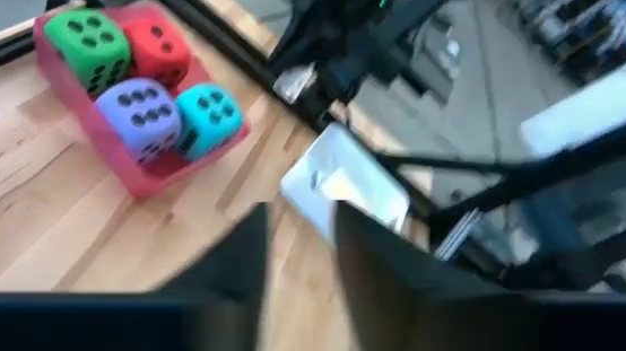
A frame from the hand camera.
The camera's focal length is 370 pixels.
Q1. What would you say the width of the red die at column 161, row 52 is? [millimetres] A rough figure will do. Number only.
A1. 79

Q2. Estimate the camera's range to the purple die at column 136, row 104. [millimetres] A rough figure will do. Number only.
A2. 426

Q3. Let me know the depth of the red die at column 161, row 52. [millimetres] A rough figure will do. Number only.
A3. 491

